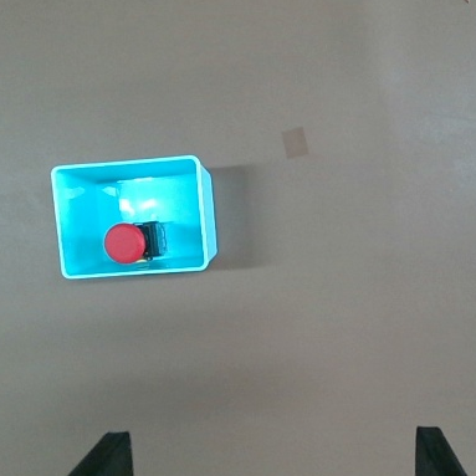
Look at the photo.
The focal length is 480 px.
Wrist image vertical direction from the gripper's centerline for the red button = Up.
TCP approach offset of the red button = 0.29 m.
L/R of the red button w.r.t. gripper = Left.
